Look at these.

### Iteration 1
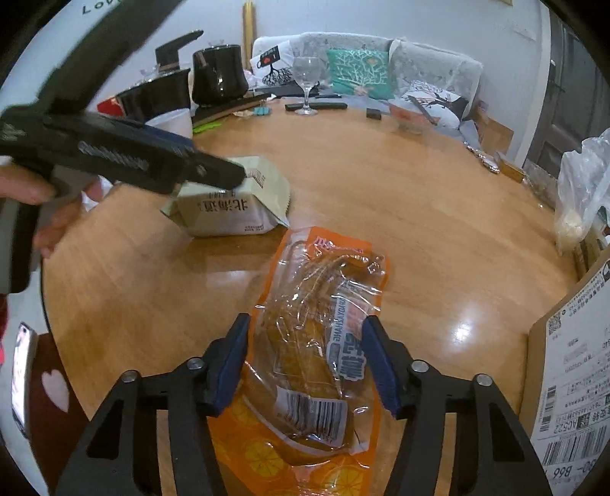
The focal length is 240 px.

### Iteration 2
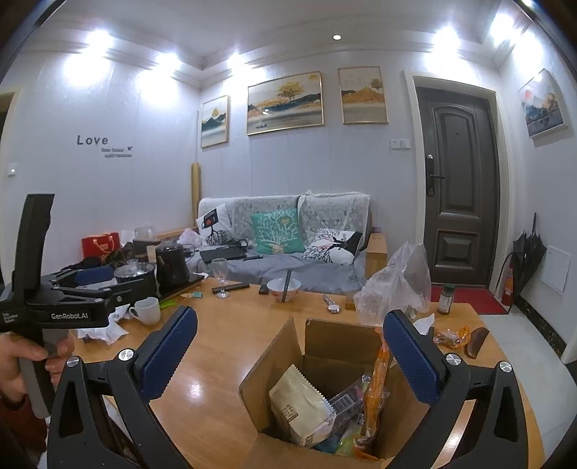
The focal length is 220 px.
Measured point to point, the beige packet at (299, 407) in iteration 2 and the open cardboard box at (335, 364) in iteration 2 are 5.5 inches apart.
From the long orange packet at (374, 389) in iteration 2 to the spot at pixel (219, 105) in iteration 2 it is 109.2 inches.
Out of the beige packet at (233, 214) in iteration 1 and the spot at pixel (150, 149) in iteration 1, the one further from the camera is the beige packet at (233, 214) in iteration 1.
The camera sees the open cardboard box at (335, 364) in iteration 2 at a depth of 11.6 inches.
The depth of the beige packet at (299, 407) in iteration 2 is 6.8 inches.
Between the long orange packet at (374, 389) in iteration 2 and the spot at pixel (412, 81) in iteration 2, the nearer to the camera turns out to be the long orange packet at (374, 389) in iteration 2.
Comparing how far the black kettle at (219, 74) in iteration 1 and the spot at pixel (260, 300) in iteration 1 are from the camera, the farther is the black kettle at (219, 74) in iteration 1.
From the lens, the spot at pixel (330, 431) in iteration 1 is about 3.5 inches away.
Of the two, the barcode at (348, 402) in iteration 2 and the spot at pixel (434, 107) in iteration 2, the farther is the spot at pixel (434, 107) in iteration 2.
